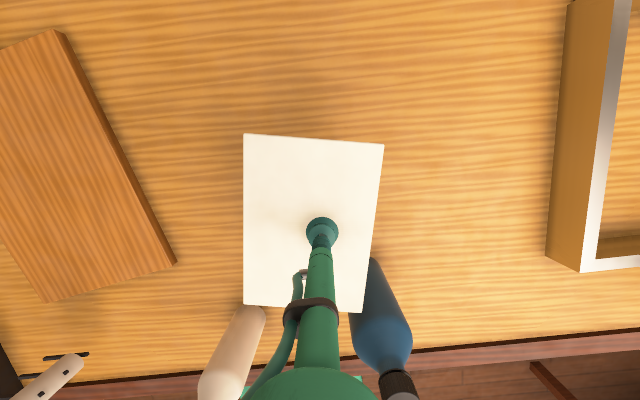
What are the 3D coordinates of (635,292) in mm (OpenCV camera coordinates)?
(570, 167, 413)

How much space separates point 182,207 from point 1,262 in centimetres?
36.4

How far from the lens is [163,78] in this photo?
0.344 meters

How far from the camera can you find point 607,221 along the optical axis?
0.384m

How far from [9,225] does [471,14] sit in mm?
794

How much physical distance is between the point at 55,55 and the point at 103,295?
400mm

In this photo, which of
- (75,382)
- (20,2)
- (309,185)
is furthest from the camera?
(75,382)

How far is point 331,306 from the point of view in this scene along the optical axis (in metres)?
0.110

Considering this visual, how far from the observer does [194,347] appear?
0.454 metres

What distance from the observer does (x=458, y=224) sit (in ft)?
1.276

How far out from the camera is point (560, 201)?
1.180 ft

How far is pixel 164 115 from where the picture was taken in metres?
0.356

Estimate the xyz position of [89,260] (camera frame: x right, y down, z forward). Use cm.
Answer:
(-39.8, 10.4, 39.4)

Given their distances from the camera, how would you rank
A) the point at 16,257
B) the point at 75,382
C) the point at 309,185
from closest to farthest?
the point at 309,185
the point at 16,257
the point at 75,382

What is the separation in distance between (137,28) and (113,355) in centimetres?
59.7

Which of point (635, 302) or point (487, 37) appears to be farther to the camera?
point (635, 302)

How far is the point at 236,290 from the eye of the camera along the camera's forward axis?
42.4cm

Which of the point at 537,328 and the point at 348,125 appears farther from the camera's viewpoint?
the point at 537,328

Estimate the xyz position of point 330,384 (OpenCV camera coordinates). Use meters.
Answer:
(0.003, 0.049, 0.061)

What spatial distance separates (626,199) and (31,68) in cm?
93.7

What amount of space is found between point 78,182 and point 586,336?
36.46 inches

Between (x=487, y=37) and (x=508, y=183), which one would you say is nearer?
(x=487, y=37)

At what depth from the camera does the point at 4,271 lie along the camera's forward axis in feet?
1.384
